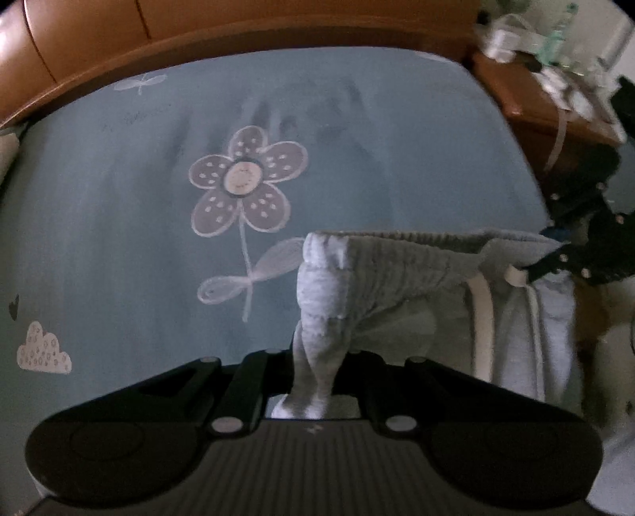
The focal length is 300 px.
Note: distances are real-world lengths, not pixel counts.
the spot at (432, 88) → the spot at (197, 191) length = 14 inches
the spot at (132, 198) distance from lens = 12 inches
est. distance the spot at (313, 157) to the spot at (343, 20) = 11 inches
